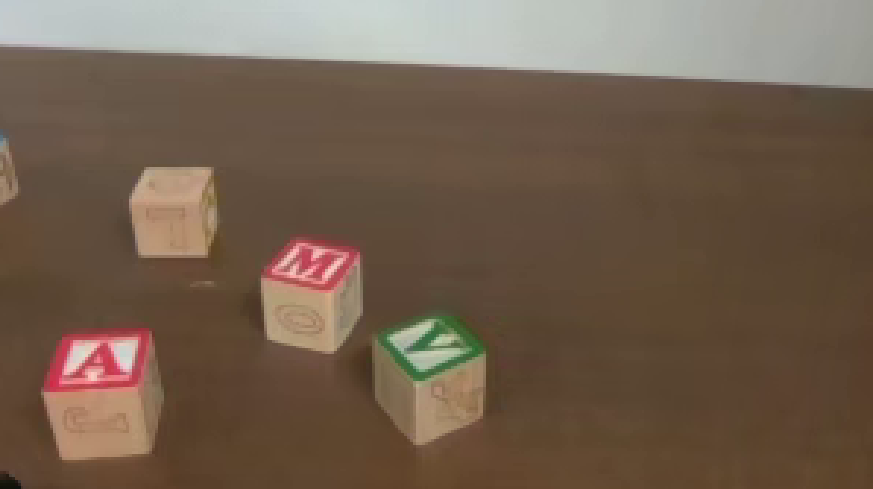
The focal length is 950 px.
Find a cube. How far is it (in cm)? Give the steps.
Location: (426, 352)
Endpoints: (412, 324), (451, 431)
Span in the image = √((451 − 412)² + (431 − 324)²) = 114 px
Real span ≈ 4.0 cm
Depth = focal length × real span ÷ span in the image = 950 × 4.0 ÷ 114 = 33.3 cm
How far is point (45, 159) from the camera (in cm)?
49.5
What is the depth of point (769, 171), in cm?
52.3
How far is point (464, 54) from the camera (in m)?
0.622
